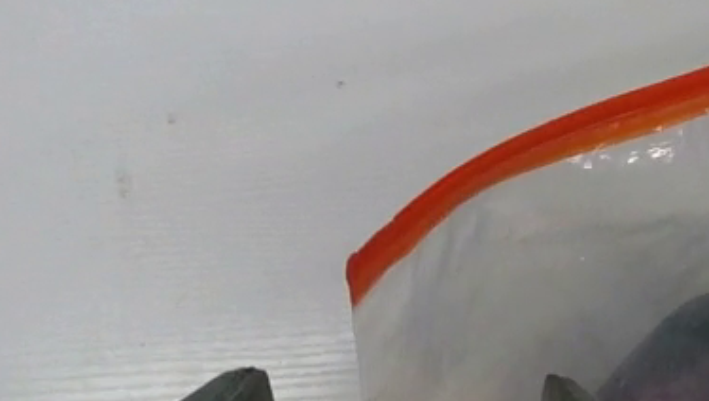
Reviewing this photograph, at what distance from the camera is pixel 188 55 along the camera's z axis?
384mm

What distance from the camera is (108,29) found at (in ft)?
1.265

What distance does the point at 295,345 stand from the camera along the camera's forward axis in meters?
0.347

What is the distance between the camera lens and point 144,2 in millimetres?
390

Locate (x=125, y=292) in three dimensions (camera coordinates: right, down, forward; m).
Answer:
(-0.095, 0.039, 0.351)

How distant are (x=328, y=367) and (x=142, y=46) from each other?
0.165 m

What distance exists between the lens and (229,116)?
376mm

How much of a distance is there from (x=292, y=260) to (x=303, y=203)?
26 mm

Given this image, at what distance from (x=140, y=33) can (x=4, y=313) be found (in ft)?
0.445

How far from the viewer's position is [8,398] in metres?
0.336

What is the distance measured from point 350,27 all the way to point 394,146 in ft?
0.199

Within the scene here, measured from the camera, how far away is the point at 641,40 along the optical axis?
398 millimetres

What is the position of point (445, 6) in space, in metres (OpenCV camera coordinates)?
(0.044, -0.090, 0.398)

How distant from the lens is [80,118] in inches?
14.67

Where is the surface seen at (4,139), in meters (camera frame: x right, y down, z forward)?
(-0.148, -0.025, 0.368)

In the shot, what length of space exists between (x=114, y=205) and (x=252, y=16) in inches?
4.20

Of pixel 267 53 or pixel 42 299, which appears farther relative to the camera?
pixel 267 53

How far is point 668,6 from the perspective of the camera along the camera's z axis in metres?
0.405

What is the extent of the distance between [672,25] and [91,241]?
28.9 centimetres
